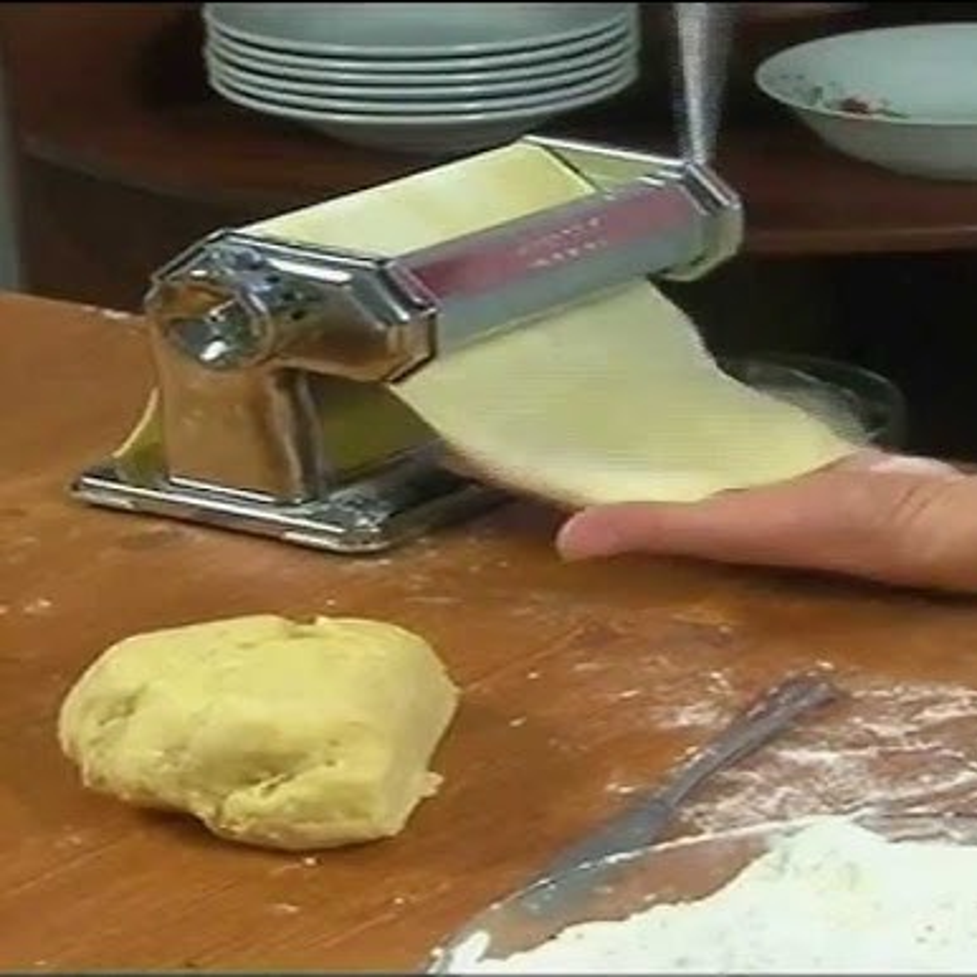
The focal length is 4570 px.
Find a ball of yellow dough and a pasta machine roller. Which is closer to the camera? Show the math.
Ball of yellow dough: pixel (267, 727), depth ≈ 131.8 cm
Pasta machine roller: pixel (368, 330), depth ≈ 150.6 cm
Comparison: 131.8 < 150.6
Closer: ball of yellow dough
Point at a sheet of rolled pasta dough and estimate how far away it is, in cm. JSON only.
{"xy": [573, 363], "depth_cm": 156.4}
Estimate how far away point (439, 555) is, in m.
1.530
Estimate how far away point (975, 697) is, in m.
1.405
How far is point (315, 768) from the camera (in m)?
1.307
